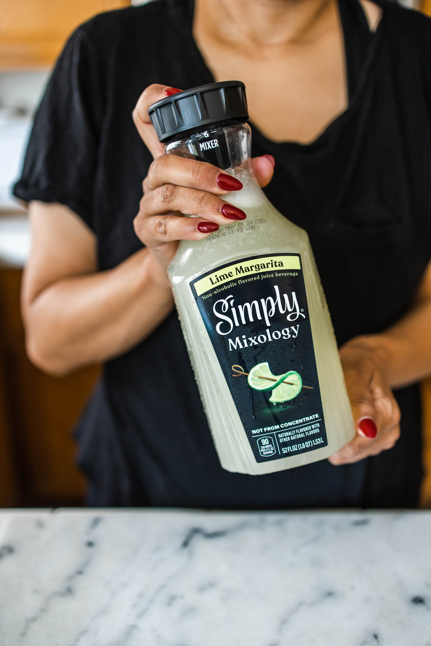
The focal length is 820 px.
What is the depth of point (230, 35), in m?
0.717
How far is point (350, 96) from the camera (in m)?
0.716
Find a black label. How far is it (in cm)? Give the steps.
Position in the image: (265, 350)
Endpoints: (242, 259), (292, 455)
Span in the image = √((292 − 242)² + (455 − 259)²) = 202 px
Real span ≈ 13.2 cm
Distance = focal length × real span ÷ span in the image = 820 × 13.2 ÷ 202 = 53.6 cm
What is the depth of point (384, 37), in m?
0.714
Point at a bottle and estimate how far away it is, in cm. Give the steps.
Position in the image: (252, 307)
Endpoints: (200, 87), (291, 465)
Span in the image = √((291 − 200)² + (465 − 87)²) = 389 px
Real span ≈ 25.4 cm
Distance = focal length × real span ÷ span in the image = 820 × 25.4 ÷ 389 = 53.5 cm
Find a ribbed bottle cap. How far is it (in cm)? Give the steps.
Position in the image: (199, 109)
Endpoints: (152, 121), (245, 96)
Span in the image = √((245 − 152)² + (121 − 96)²) = 96 px
Real span ≈ 5.8 cm
Distance = focal length × real span ÷ span in the image = 820 × 5.8 ÷ 96 = 49.5 cm
